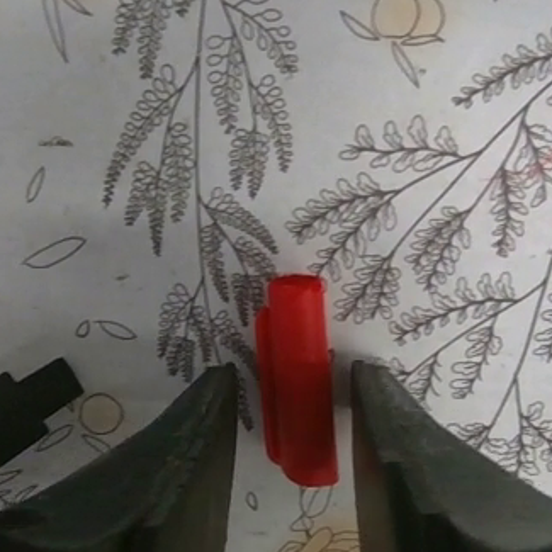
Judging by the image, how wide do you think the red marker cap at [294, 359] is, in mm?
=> About 14 millimeters, judging by the image.
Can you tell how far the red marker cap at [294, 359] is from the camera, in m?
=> The red marker cap at [294, 359] sits about 0.144 meters away.
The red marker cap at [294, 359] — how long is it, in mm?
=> That's around 45 millimeters.
